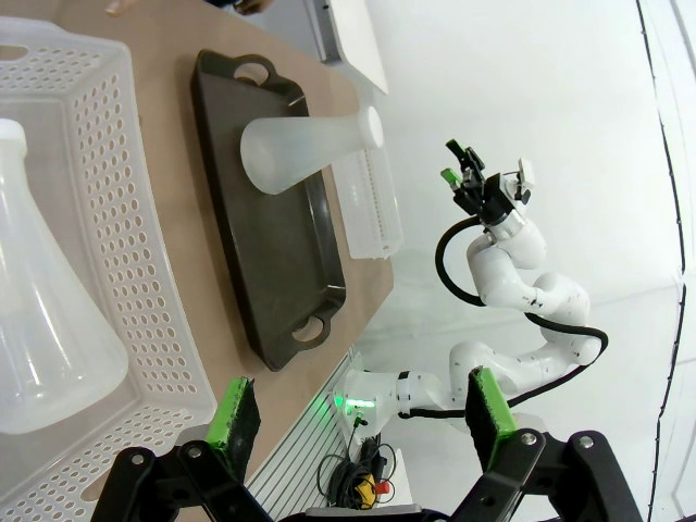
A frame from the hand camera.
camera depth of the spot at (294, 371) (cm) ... 54
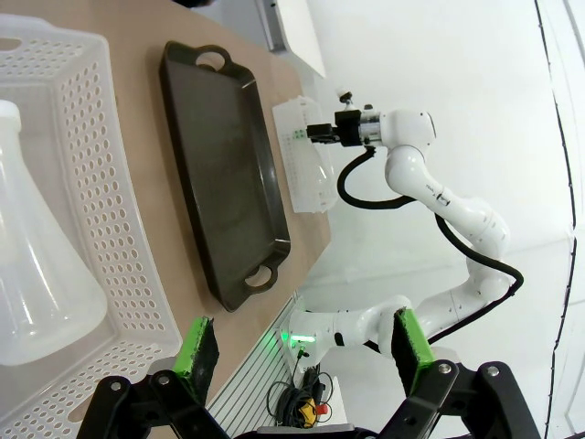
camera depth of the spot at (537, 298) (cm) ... 169
